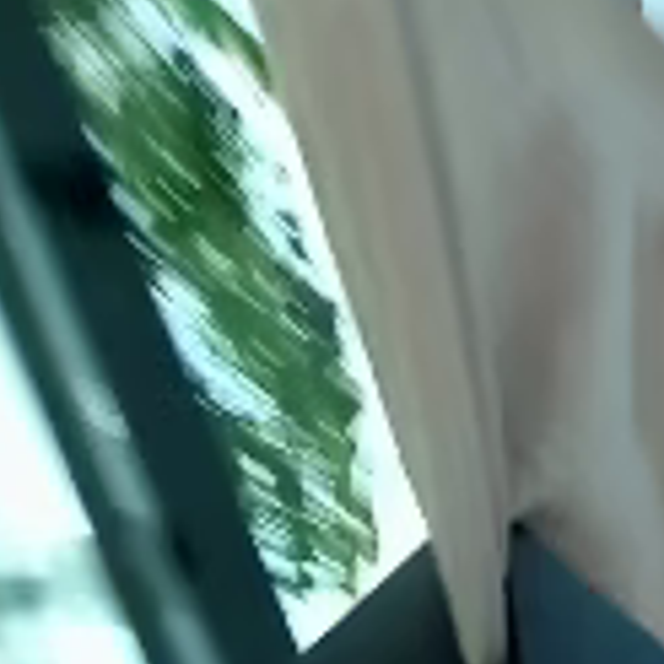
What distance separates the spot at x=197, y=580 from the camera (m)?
Approximately 0.521m
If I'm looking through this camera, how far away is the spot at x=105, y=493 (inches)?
Approximately 20.7in
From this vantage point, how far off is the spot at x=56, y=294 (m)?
Approximately 0.526m
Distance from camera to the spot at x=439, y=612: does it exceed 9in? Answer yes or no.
No
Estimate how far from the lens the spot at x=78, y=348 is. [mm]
Approximately 526mm
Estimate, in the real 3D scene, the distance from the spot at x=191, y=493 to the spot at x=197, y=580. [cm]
Approximately 3.7cm
